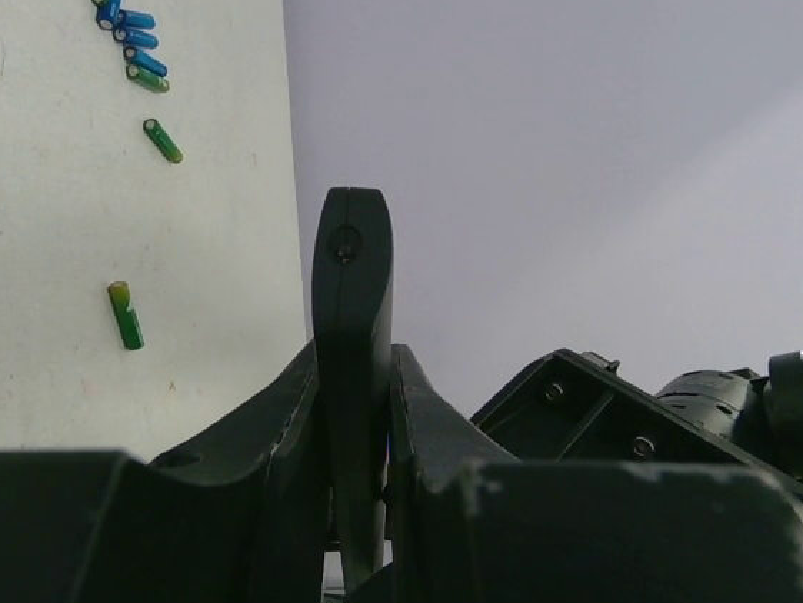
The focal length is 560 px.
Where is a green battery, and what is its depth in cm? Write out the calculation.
Location: (152, 127)
Opposite edges: (147, 120), (178, 162)
Apparent size = sqrt((178 - 147)^2 + (162 - 120)^2) = 52 px
Actual size: about 3.9 cm
Depth = focal length * actual size / apparent size = 560 * 3.9 / 52 = 42.0 cm
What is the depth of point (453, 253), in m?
0.824
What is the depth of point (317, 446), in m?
0.100
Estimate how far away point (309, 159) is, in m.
0.842
